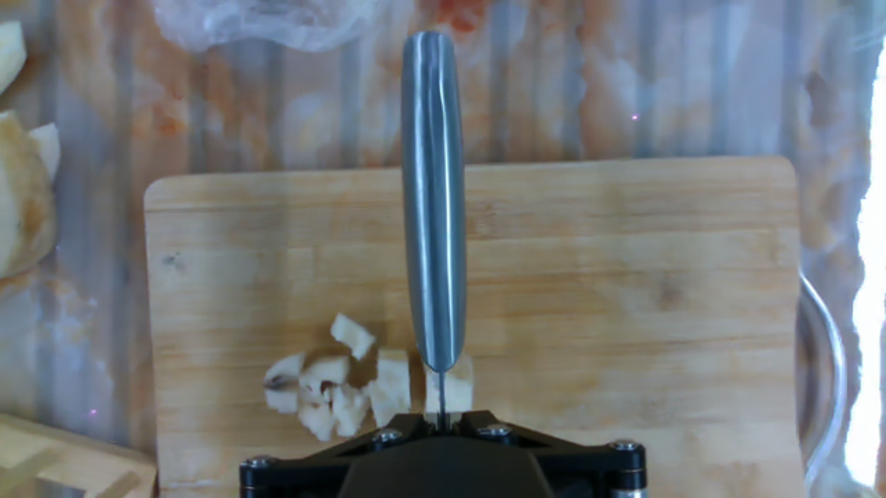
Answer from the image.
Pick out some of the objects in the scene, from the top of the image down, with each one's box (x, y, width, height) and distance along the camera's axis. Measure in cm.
white mushroom: [0, 21, 26, 72]; 32.0 cm
white mushroom: [0, 111, 57, 167]; 31.1 cm
wooden cutting board: [145, 158, 659, 340]; 32.8 cm
round metal bowl: [796, 275, 51, 211]; 34.6 cm
chopped mushroom piece: [331, 314, 44, 46]; 31.6 cm
chopped mushroom piece: [365, 349, 46, 78]; 30.5 cm
chopped mushroom piece: [264, 353, 41, 36]; 30.6 cm
chopped mushroom piece: [299, 357, 50, 37]; 31.0 cm
chopped mushroom piece: [332, 385, 36, 52]; 31.1 cm
chopped mushroom piece: [264, 389, 34, 25]; 30.7 cm
chopped mushroom piece: [298, 404, 37, 37]; 30.8 cm

